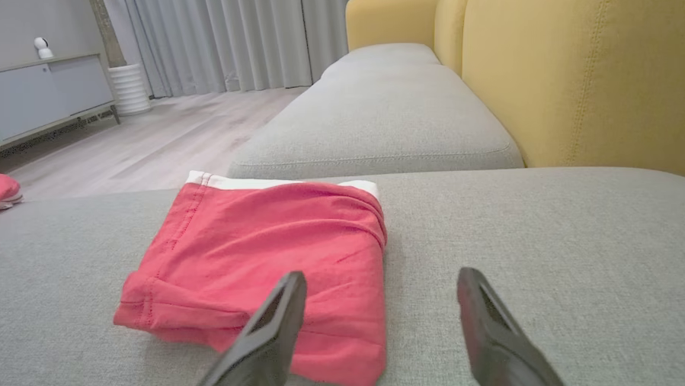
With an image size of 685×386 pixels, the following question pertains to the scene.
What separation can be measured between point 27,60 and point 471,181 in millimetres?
3415

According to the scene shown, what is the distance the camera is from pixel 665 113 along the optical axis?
50.9 cm

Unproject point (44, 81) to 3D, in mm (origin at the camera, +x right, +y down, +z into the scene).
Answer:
(-1797, -666, 2496)

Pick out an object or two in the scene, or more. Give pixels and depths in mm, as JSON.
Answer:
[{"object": "garment", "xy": [270, 259], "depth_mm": 244}]

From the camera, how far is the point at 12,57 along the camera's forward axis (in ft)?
8.899

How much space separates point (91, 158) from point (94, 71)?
1.013 meters

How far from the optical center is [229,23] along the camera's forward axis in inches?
150.03

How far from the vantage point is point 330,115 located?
0.843 metres

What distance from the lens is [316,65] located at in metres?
3.865

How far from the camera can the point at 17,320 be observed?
10.93 inches

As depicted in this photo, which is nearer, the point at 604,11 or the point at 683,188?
the point at 683,188

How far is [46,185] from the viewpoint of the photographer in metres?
1.897

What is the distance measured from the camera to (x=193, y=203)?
30.5 cm

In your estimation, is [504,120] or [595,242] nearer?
[595,242]

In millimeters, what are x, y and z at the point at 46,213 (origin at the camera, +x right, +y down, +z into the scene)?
(-359, 27, 481)

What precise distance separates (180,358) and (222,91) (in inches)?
163.79

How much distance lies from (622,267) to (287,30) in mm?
3911
